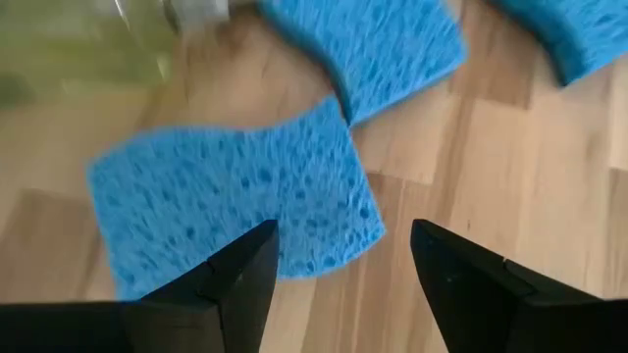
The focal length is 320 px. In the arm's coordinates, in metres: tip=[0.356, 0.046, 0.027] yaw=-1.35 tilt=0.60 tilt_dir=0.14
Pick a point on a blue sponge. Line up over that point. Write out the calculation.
Blue sponge: pixel (190, 182)
Going straight down, the gripper lands at: (344, 233)
Gap right in the image ≈ -0.060 m
Gap up in the image ≈ 0.019 m
Image right, in the arm's axes = (cos(yaw), sin(yaw)) = (cos(-1.35), sin(-1.35)) = (0.219, -0.976)
Image up, in the arm's axes = (-sin(yaw), cos(yaw)) = (0.976, 0.219)
Move = gap right · image right + gap up · image up = -0.060 · (0.219, -0.976) + 0.019 · (0.976, 0.219) = (0.005, 0.063) m
Target = tip + move = (0.356, 0.046) + (0.005, 0.063) = (0.361, 0.109) m
Distance to move = √(0.005² + 0.063²) = 0.063 m
Lined up already (within 0.02 m)? 0.063 ≥ 0.02, so no
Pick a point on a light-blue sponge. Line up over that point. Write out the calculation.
Light-blue sponge: pixel (579, 27)
Going straight down, the gripper lands at: (344, 233)
Gap right in the image ≈ 0.116 m
Gap up in the image ≈ 0.099 m
Image right, in the arm's axes = (cos(yaw), sin(yaw)) = (cos(-1.35), sin(-1.35)) = (0.219, -0.976)
Image up, in the arm's axes = (-sin(yaw), cos(yaw)) = (0.976, 0.219)
Move = gap right · image right + gap up · image up = 0.116 · (0.219, -0.976) + 0.099 · (0.976, 0.219) = (0.122, -0.092) m
Target = tip + move = (0.356, 0.046) + (0.122, -0.092) = (0.478, -0.046) m
Distance to move = √(0.122² + (-0.092)²) = 0.153 m
Lined up already (within 0.02 m)? 0.153 ≥ 0.02, so no
